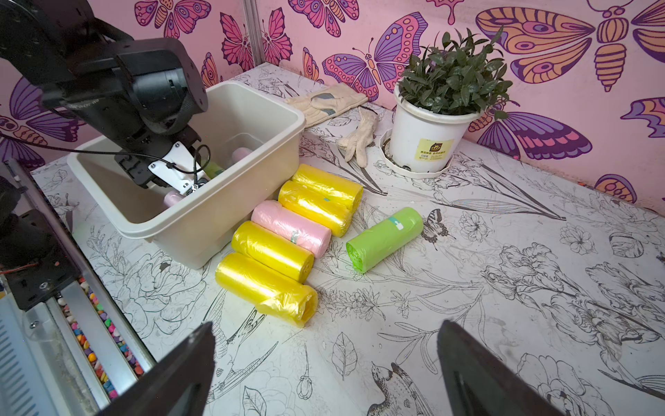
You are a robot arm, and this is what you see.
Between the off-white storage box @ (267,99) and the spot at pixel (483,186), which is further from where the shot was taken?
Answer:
spot at pixel (483,186)
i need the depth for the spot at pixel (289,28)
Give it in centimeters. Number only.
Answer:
76.6
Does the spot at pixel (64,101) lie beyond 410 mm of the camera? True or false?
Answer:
False.
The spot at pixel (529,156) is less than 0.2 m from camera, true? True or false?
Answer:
False.
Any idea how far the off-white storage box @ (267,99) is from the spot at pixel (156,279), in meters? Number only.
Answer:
0.334
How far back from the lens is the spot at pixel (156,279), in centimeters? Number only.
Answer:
36.8
